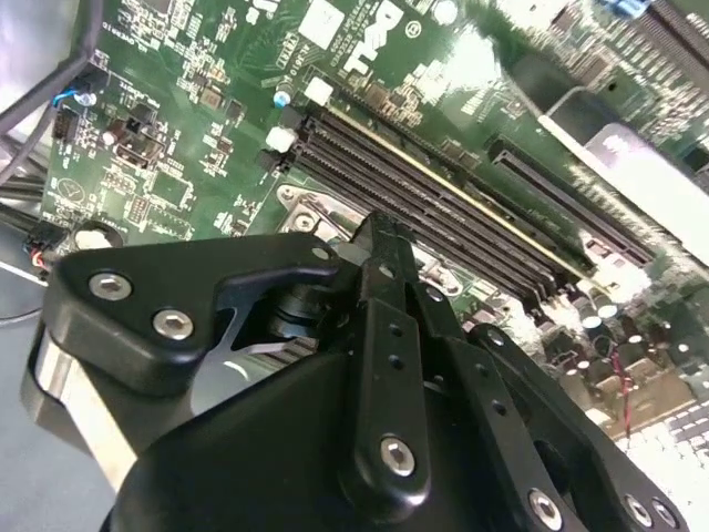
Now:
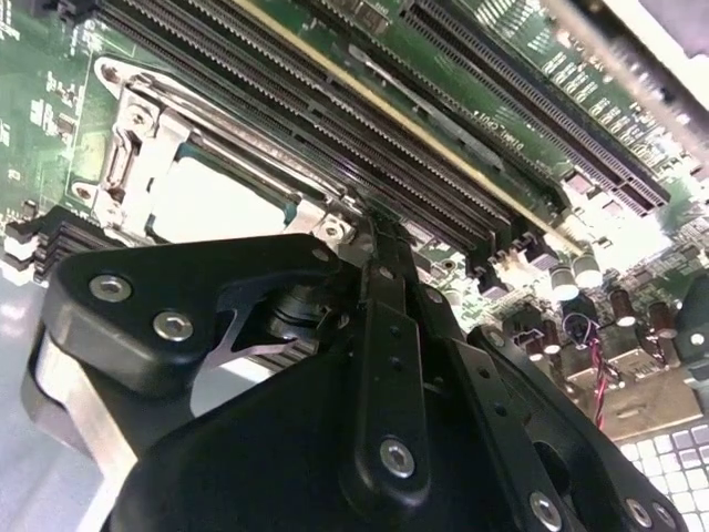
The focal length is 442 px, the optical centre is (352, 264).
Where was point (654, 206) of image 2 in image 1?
[646, 261]
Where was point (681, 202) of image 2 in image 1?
[662, 257]
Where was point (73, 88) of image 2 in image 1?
[254, 203]
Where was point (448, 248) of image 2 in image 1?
[506, 297]
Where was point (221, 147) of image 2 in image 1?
hidden
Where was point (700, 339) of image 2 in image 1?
[685, 348]
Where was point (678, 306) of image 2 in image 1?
[667, 326]
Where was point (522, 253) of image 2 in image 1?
[563, 297]
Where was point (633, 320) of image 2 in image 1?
[639, 338]
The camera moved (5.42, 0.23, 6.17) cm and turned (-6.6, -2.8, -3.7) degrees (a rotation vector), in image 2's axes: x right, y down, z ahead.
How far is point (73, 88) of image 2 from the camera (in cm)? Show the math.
Match in image 1: (254, 203)
Lens distortion: small
Without the rotation = (254, 203) rotated by (6.6, 2.8, 3.7) degrees = (280, 145)
Disparity in x = 280 - 73 = 207 px
Pixels from centre = 280 - 352 = -72 px
Depth = (focal length × move right - pixels from centre × move ahead) / disparity = (442 × 5.42 - (-72) × 6.17) / 207 = (2395.64 - (-444.24)) / 207 = 2839.88 / 207 = 13.7 cm
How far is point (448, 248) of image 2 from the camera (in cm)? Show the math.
Match in image 1: (506, 297)
Lens distortion: small
Without the rotation = (506, 297) rotated by (6.6, 2.8, 3.7) degrees = (529, 257)
Disparity in x = 529 - 448 = 81 px
Pixels from centre = 529 - 352 = 177 px
Depth = (focal length × move right - pixels from centre × move ahead) / disparity = (442 × 5.42 - 177 × 6.17) / 81 = (2395.64 - 1092.09) / 81 = 1303.55 / 81 = 16.1 cm
